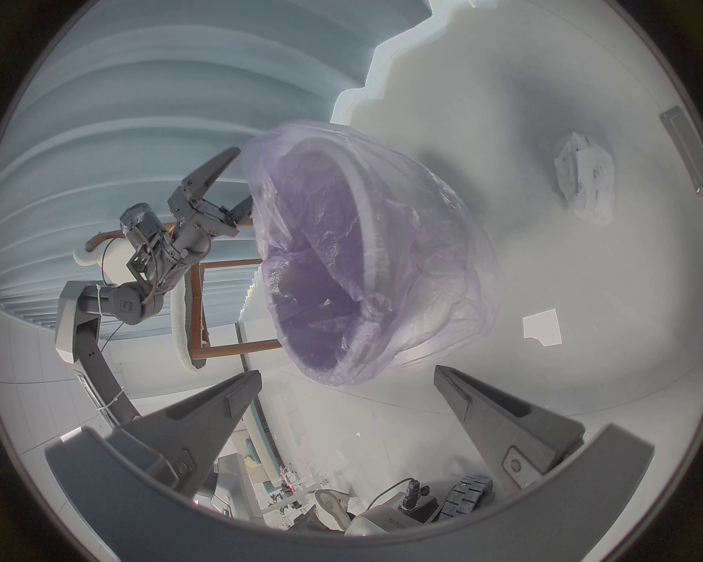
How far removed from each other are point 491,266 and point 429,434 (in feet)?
1.177

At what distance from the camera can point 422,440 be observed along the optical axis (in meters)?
0.328

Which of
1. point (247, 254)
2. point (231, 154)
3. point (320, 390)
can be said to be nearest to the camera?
point (231, 154)

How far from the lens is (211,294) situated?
4.742 feet

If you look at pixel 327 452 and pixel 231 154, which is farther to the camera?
pixel 327 452

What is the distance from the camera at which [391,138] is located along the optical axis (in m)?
0.333

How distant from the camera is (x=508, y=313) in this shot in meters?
0.214

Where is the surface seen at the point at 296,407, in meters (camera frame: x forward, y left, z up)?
(1.047, 0.357, -0.811)

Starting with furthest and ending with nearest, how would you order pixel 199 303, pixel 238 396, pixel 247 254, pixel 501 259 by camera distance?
pixel 247 254, pixel 199 303, pixel 501 259, pixel 238 396

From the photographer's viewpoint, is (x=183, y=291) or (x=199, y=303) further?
(x=199, y=303)

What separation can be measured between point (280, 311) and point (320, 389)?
640 mm

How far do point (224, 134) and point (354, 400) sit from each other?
893mm

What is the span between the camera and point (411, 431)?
35.3 centimetres

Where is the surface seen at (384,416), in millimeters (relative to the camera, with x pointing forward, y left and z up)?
(424, -86, -352)

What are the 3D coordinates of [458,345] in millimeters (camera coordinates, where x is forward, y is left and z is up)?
(277, -177, -106)

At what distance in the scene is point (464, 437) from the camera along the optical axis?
0.834ft

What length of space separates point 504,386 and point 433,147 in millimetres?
405

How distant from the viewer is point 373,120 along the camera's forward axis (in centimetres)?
36.3

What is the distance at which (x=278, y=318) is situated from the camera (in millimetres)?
226

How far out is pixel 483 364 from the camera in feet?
0.795

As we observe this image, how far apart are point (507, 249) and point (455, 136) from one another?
7.88 inches

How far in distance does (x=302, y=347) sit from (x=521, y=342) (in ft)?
0.956

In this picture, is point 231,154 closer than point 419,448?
Yes
